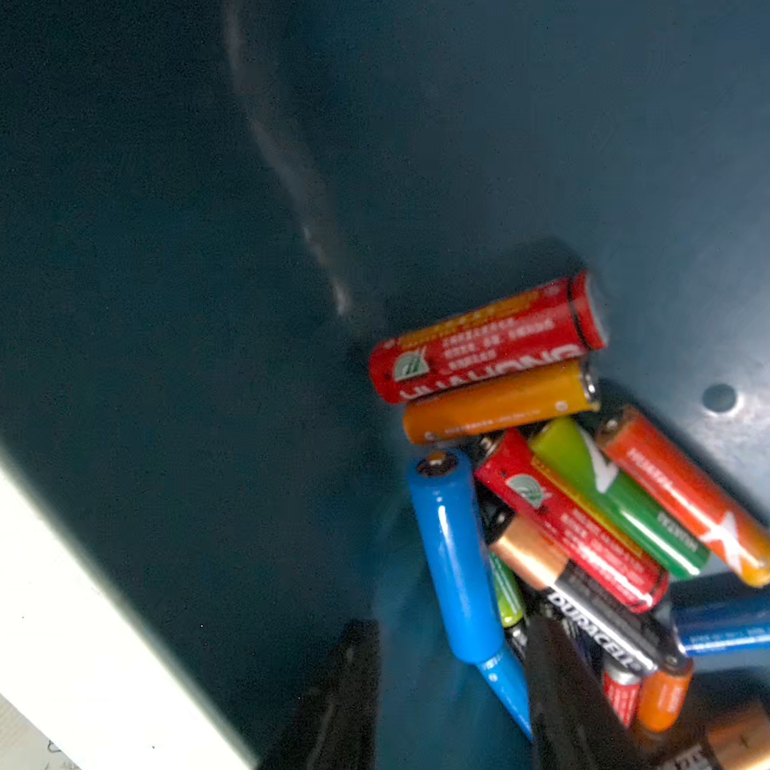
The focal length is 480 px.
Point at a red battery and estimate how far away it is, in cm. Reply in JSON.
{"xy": [541, 327], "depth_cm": 8.7}
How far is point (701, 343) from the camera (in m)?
0.089
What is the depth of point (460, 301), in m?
0.101
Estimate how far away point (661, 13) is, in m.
0.070
